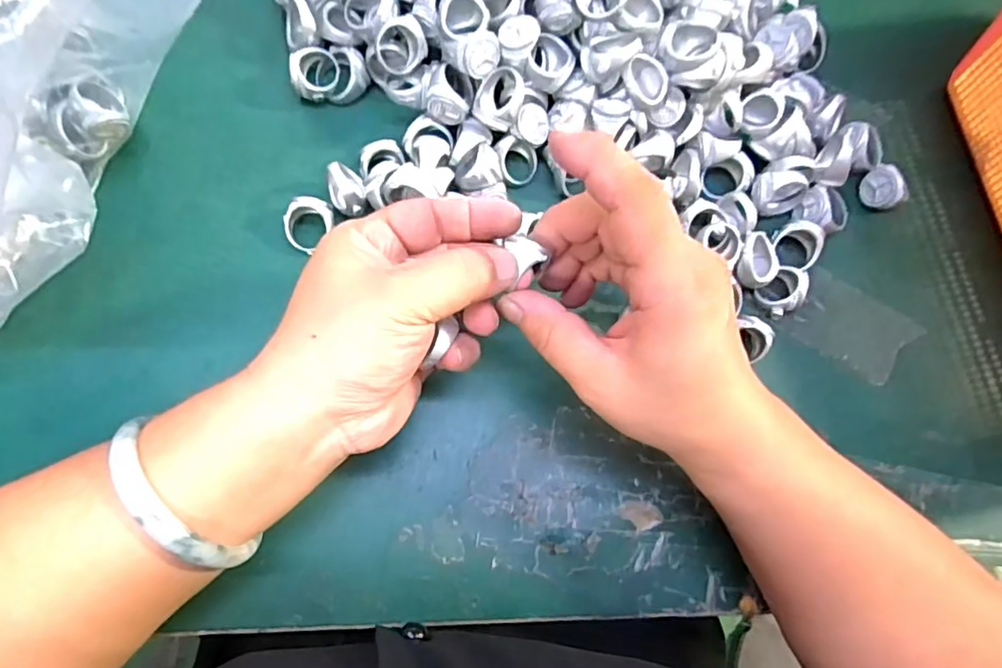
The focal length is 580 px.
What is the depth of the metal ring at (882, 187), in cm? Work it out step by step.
Opposite edges: (857, 189), (907, 189)
True span: about 2.7 cm
Span in pixels = 907 - 857 = 50 px
Depth = focal length * true span / span in pixels = 580 * 2.7 / 50 = 31.3 cm
